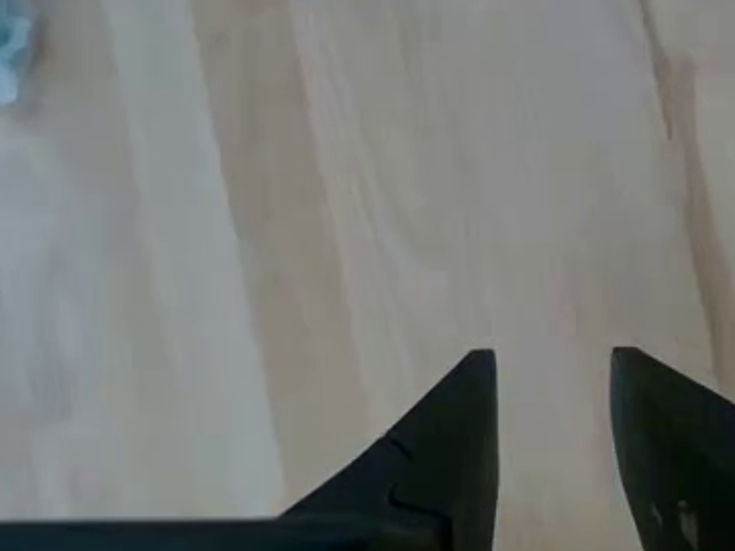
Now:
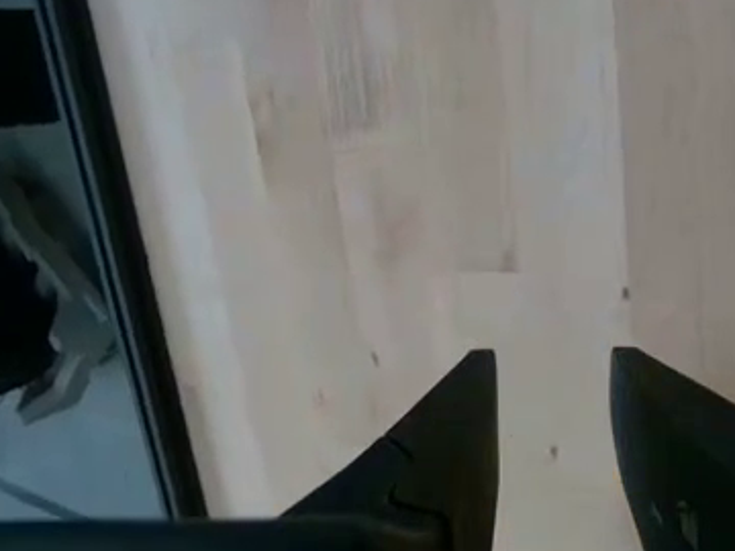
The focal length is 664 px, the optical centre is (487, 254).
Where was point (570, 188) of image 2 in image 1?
[236, 459]
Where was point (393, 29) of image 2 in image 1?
[80, 335]
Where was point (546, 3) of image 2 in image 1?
[198, 309]
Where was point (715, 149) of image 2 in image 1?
[337, 416]
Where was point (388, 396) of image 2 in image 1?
out of view
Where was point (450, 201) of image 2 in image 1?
[139, 481]
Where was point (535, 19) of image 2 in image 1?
[192, 322]
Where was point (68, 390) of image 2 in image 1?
out of view
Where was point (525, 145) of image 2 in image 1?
[196, 426]
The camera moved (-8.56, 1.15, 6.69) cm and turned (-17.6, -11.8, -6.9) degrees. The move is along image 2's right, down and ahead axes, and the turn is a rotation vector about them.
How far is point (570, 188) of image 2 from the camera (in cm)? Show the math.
In image 1: (236, 459)
Lens distortion: small
Without the rotation = (236, 459) rotated by (17.6, 11.8, 6.9) degrees = (381, 223)
Disparity in x = 381 - 570 = -189 px
Pixels from centre = 381 - 487 = -106 px
Depth = (focal length * move right - pixels from centre * move ahead) / disparity = (664 * (-8.56) - (-106) * 6.69) / (-189) = (-5683.84 - (-709.14)) / (-189) = -4974.7 / (-189) = 26.3 cm
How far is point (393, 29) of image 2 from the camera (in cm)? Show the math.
In image 1: (80, 335)
Lens distortion: small
Without the rotation = (80, 335) rotated by (17.6, 11.8, 6.9) degrees = (249, 93)
Disparity in x = 249 - 393 = -144 px
Pixels from centre = 249 - 487 = -238 px
Depth = (focal length * move right - pixels from centre * move ahead) / disparity = (664 * (-8.56) - (-238) * 6.69) / (-144) = (-5683.84 - (-1592.22)) / (-144) = -4091.62 / (-144) = 28.4 cm
